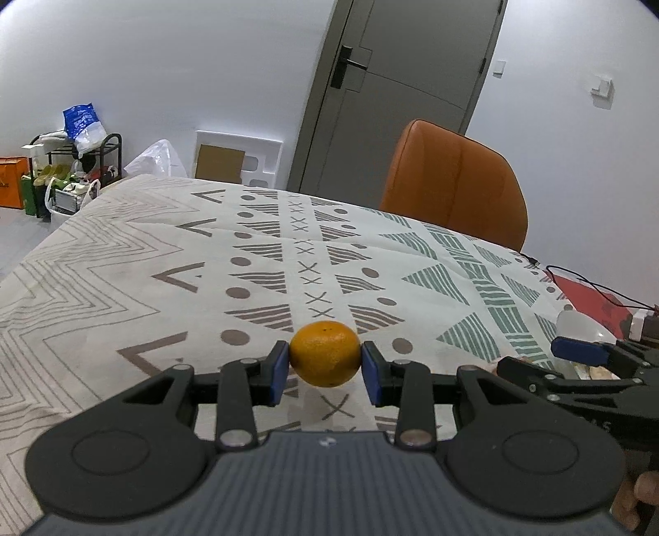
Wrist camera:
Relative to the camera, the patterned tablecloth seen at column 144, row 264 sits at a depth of 0.224 m.
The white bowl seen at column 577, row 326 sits 0.285 m from the camera.
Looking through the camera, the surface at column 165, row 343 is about 0.169 m away.
